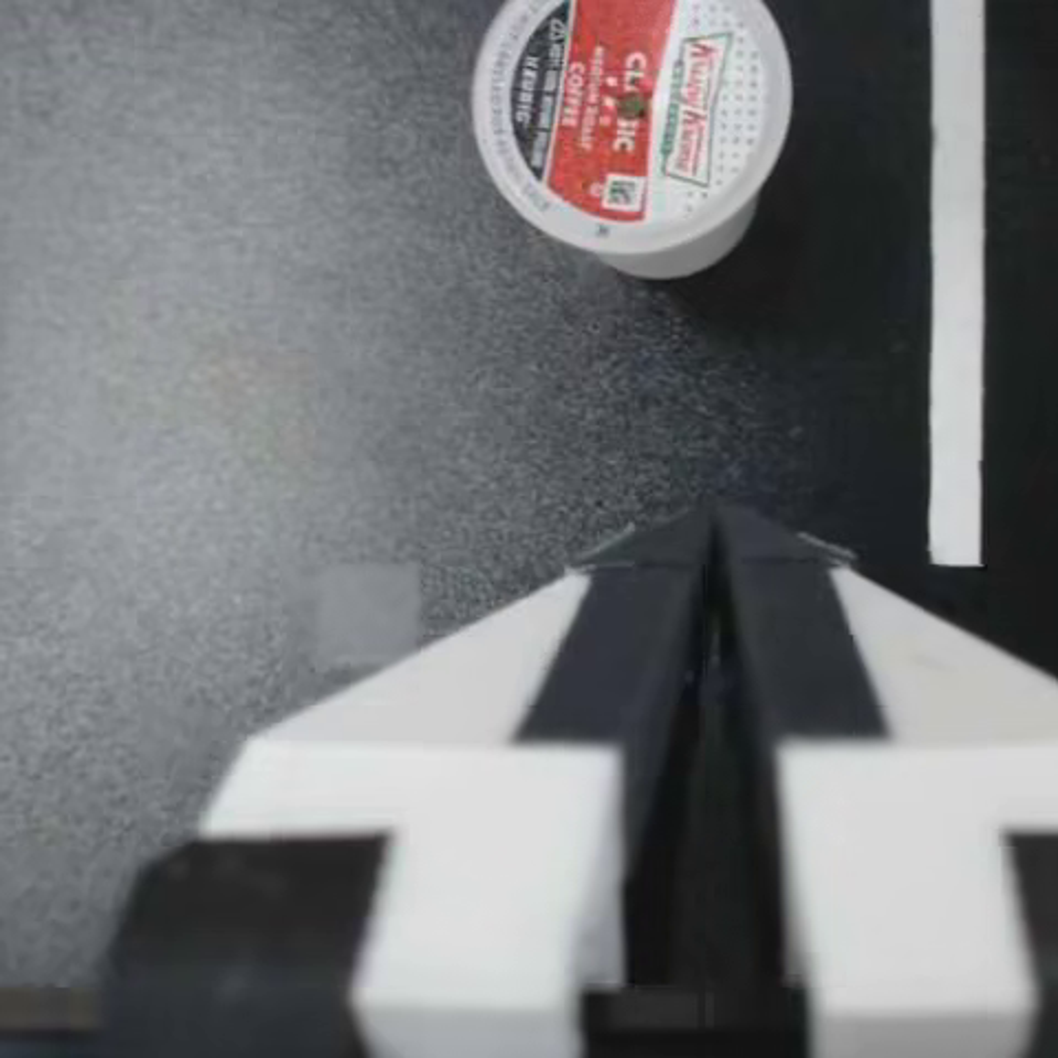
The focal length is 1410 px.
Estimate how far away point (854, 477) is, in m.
0.247
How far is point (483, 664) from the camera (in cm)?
8.3
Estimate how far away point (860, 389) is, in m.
0.248
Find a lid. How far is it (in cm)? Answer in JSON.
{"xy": [629, 115], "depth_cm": 21.8}
